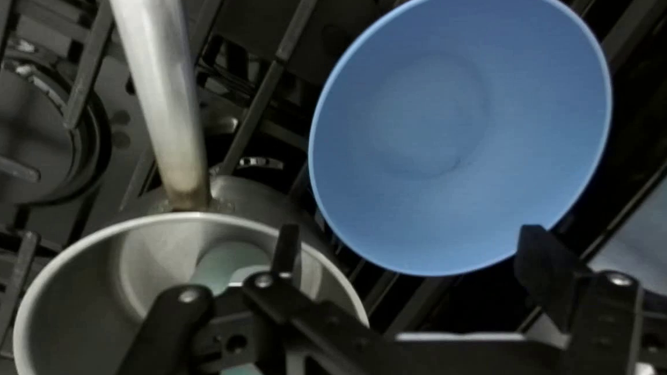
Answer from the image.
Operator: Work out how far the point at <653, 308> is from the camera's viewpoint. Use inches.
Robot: 4 in
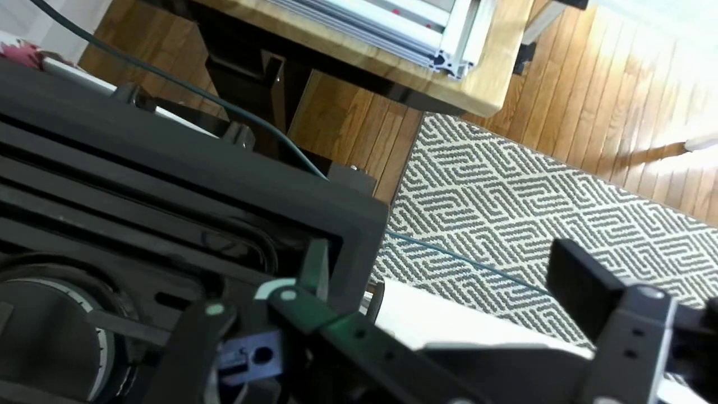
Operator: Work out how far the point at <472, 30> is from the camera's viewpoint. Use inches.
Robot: 15 in
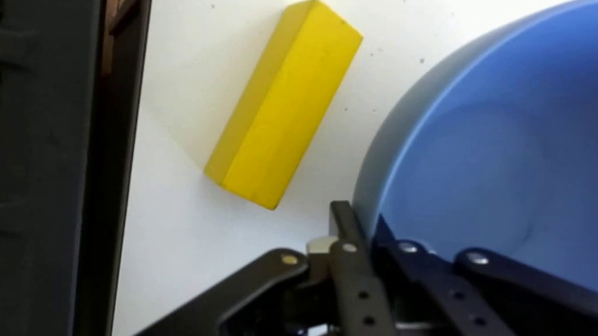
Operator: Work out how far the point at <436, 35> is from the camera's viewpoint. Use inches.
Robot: 9 in
